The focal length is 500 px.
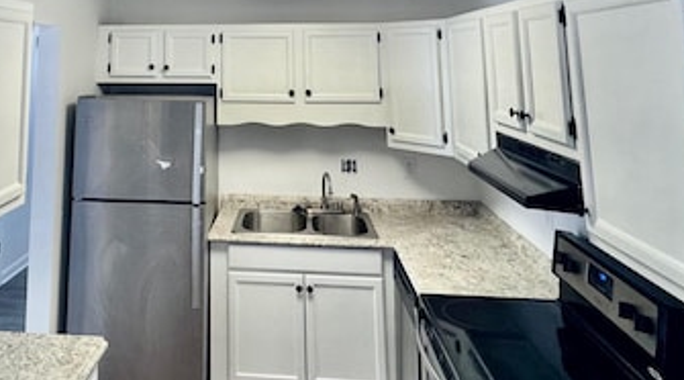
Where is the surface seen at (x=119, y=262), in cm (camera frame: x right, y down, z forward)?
(-126, 41, 265)

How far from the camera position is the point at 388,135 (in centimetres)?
315

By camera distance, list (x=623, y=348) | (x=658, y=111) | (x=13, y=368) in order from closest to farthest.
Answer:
1. (x=658, y=111)
2. (x=13, y=368)
3. (x=623, y=348)

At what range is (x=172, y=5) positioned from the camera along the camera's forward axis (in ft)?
10.8

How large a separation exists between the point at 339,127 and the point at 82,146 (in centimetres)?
163

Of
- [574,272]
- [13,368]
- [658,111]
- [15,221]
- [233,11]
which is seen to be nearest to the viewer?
[658,111]

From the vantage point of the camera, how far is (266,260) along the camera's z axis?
9.24ft

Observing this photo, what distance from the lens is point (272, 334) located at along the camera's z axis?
2.83 meters

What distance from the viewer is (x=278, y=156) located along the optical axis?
11.2 feet

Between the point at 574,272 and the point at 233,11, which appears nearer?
the point at 574,272

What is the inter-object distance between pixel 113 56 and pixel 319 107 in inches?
53.1

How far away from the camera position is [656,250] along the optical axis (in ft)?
3.99

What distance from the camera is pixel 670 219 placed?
1.15 m

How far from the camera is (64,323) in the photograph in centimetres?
268

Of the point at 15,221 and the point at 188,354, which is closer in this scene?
the point at 188,354

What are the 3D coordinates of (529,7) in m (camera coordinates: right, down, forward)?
(0.60, -0.61, 1.80)

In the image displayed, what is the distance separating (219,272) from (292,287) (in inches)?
17.0

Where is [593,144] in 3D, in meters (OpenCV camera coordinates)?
(0.64, -0.12, 1.43)

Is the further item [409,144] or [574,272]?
[409,144]

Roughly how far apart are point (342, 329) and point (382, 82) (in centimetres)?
149

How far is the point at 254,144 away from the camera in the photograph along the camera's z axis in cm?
340

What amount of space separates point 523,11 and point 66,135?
237 cm

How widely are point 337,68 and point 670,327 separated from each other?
7.15 ft
